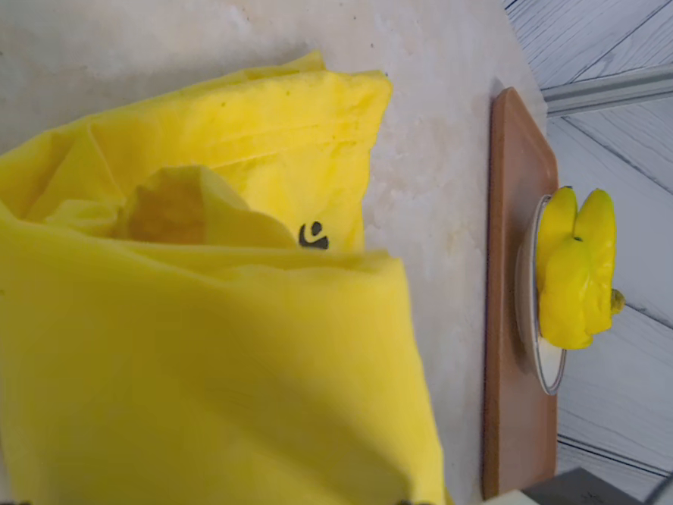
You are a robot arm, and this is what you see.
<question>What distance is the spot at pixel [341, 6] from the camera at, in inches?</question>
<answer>11.7 in from the camera.</answer>
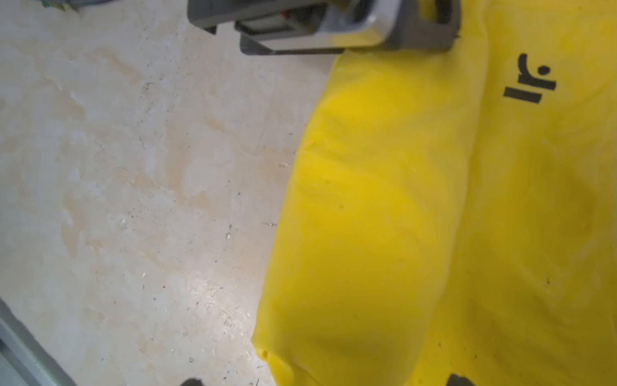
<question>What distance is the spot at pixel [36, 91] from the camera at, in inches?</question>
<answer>10.5 in from the camera.</answer>
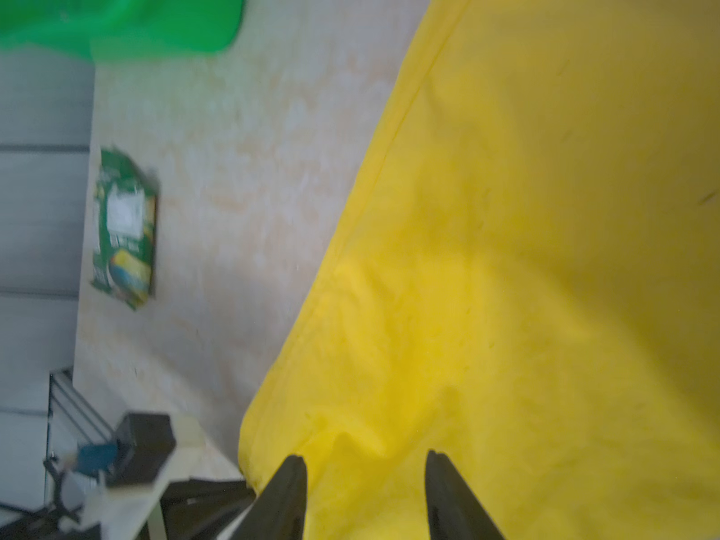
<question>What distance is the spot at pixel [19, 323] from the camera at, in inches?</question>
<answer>19.1 in from the camera.</answer>
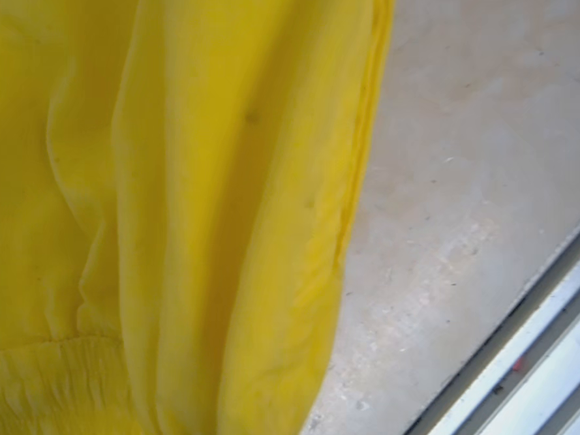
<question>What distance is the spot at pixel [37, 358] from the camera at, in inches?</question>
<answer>7.0 in from the camera.</answer>
